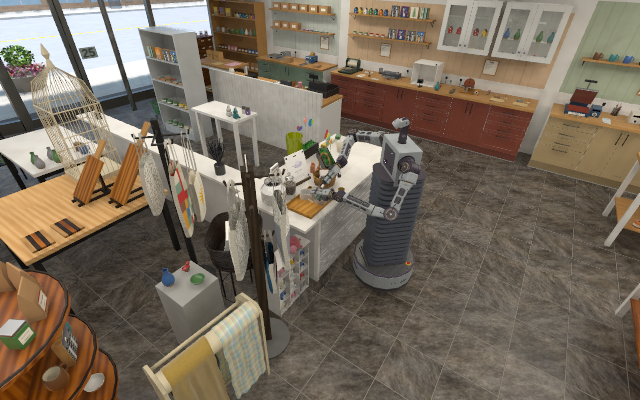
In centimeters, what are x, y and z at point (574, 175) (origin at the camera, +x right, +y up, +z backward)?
(389.8, 37.5, -495.9)

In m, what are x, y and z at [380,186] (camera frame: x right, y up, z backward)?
(0.479, 0.107, -2.563)

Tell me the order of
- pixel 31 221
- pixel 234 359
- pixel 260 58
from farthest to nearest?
pixel 260 58 > pixel 31 221 > pixel 234 359

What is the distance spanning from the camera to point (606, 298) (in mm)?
3110

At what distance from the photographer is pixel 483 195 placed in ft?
14.871

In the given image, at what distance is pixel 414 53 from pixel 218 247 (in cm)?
517.7

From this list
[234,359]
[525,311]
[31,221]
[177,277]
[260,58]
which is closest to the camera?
[234,359]

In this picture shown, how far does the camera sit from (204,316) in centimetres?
233.3

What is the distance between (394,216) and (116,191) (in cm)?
244.2

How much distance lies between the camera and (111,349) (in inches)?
101.83

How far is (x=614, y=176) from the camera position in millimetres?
4631

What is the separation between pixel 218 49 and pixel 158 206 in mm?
7269

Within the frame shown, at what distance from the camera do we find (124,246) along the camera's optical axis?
11.633 ft

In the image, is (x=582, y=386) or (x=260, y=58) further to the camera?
(x=260, y=58)

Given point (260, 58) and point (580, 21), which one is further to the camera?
point (260, 58)

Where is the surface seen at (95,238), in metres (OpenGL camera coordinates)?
(-2.524, -0.433, -3.640)

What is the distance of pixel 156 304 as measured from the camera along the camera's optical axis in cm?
294.2

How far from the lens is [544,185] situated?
4.789m

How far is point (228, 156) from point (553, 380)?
4822 millimetres

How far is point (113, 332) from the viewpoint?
2.707 metres

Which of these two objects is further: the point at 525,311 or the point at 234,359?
the point at 525,311

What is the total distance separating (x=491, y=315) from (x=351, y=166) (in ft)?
6.188

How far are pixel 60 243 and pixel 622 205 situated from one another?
5790 millimetres
